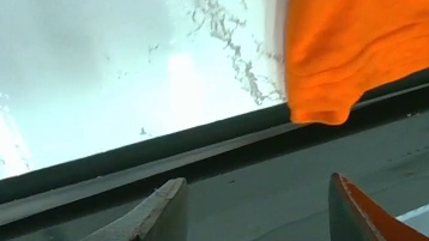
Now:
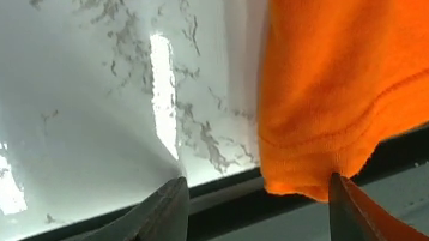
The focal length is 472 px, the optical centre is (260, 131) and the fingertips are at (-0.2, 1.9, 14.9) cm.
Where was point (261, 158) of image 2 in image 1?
[287, 91]
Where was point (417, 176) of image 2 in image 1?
[411, 126]
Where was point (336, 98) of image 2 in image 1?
[337, 41]
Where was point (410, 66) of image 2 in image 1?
[391, 22]
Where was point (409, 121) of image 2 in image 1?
[395, 68]
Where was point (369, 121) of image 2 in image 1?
[364, 61]
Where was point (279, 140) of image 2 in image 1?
[300, 72]
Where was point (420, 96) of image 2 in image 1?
[401, 47]
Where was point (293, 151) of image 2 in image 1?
[310, 80]
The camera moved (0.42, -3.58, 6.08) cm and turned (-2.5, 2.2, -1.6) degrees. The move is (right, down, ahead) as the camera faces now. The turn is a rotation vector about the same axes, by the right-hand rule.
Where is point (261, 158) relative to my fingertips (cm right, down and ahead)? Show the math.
Same point in image 1: (287, 91)
Lens distortion: small
Without the rotation = (287, 91) rotated by (2.5, -2.2, 1.6) degrees = (270, 71)
Disparity in y = 71 - 158 = -87 px
Pixels from centre = 71 - 131 = -60 px
Depth = (focal length * move down - pixels from centre * move ahead) / disparity = (472 * (-3.58) - (-60) * 6.08) / (-87) = (-1689.76 - (-364.8)) / (-87) = -1324.96 / (-87) = 15.2 cm
Right of the camera = (x - centre x) * depth / focal length = (261 - 260) * 15.2 / 472 = 0.0 cm
Down from the camera = (y - centre y) * depth / focal length = (158 - 131) * 15.2 / 472 = 0.9 cm
From the fingertips = (right, down, depth) - fingertips = (0.0, 0.9, 15.2) - (-0.2, 1.9, 14.9) = (0.2, -1.0, 0.3) cm
If I closed now, would that point be between the fingertips? maybe
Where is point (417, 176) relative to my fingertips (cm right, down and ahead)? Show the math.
Same point in image 1: (411, 126)
Lens distortion: small
Without the rotation = (411, 126) rotated by (2.5, -2.2, 1.6) degrees = (392, 109)
Disparity in y = 109 - 176 = -67 px
Pixels from centre = 109 - 131 = -22 px
Depth = (focal length * move down - pixels from centre * move ahead) / disparity = (472 * (-3.58) - (-22) * 6.08) / (-67) = (-1689.76 - (-133.76)) / (-67) = -1556 / (-67) = 23.2 cm
Right of the camera = (x - centre x) * depth / focal length = (417 - 260) * 23.2 / 472 = 7.7 cm
Down from the camera = (y - centre y) * depth / focal length = (176 - 131) * 23.2 / 472 = 2.2 cm
From the fingertips = (right, down, depth) - fingertips = (7.7, 2.2, 23.2) - (-0.2, 1.9, 14.9) = (7.9, 0.3, 8.3) cm
If I closed now, would that point be between the fingertips? no
